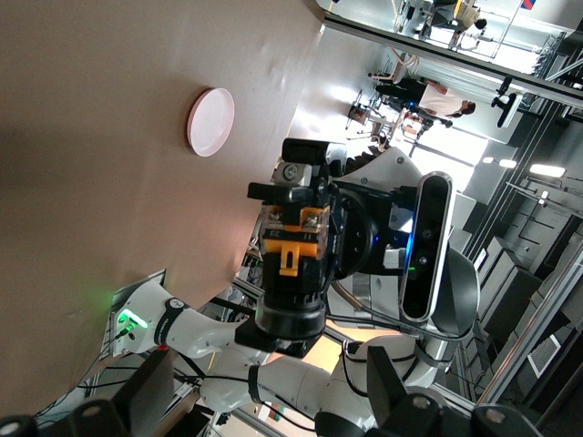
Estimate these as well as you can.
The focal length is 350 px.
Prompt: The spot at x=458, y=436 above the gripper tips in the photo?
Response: No.

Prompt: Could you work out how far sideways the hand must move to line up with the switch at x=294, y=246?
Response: Probably 1.0 cm to the right.

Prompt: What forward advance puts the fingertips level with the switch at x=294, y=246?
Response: Something like 7.0 cm.

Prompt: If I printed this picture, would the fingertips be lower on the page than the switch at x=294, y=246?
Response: Yes.

